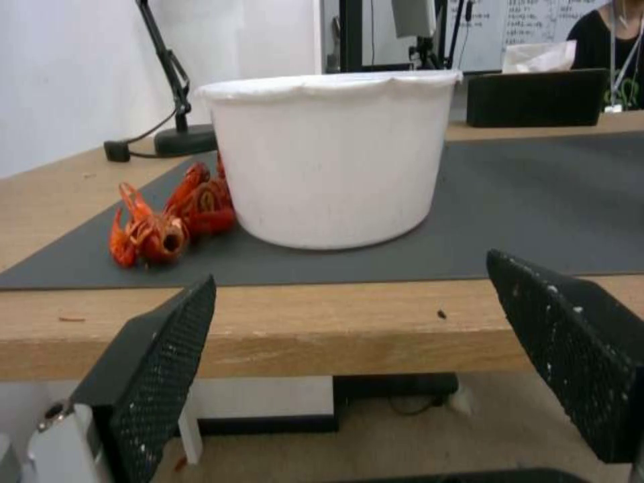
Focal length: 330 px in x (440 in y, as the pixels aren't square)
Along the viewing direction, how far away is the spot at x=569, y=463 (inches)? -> 36.5 in
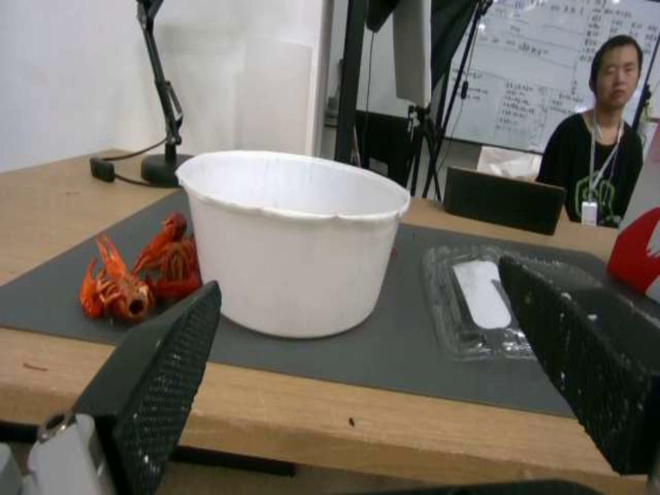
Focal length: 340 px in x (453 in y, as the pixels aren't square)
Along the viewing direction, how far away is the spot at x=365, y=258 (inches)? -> 11.0 in
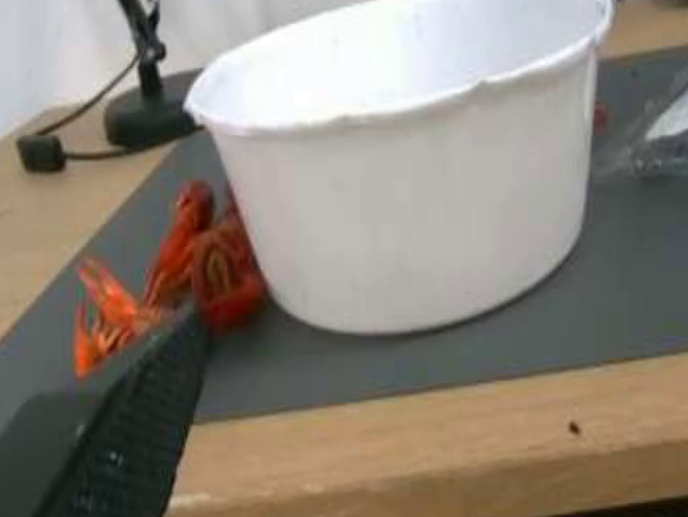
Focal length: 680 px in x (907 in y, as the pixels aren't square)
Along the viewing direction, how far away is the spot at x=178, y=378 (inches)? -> 4.3 in
